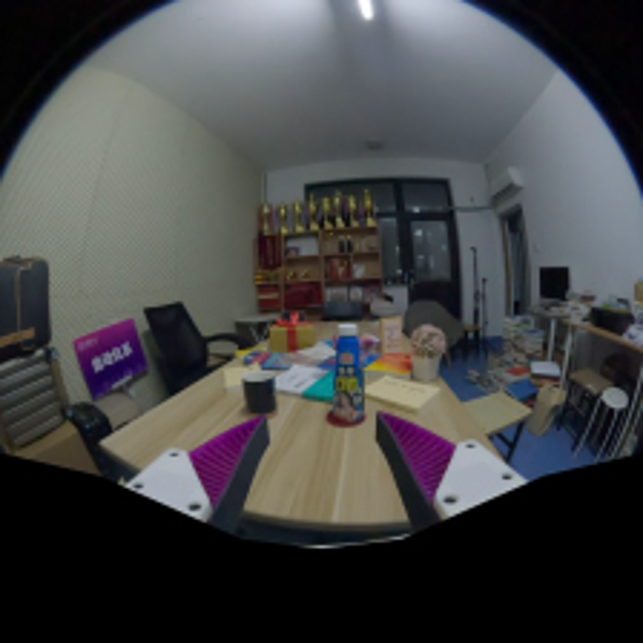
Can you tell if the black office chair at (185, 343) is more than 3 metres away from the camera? No
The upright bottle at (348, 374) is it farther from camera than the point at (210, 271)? No
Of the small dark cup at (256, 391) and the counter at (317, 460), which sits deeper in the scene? The small dark cup
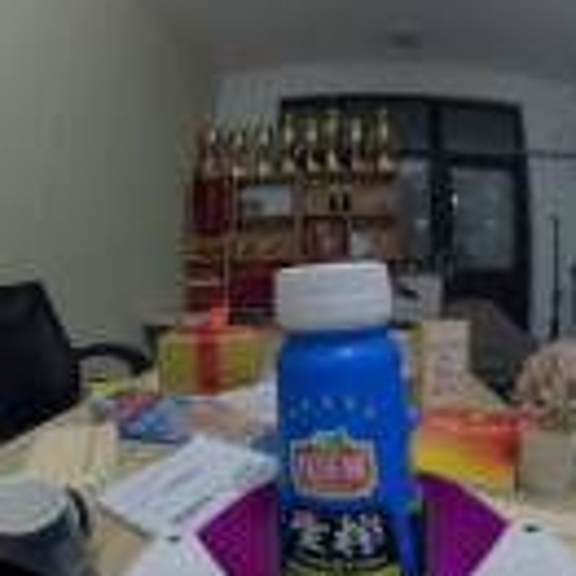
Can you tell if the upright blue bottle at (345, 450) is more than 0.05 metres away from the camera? Yes
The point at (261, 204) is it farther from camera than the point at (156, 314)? Yes
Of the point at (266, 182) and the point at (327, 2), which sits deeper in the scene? The point at (266, 182)
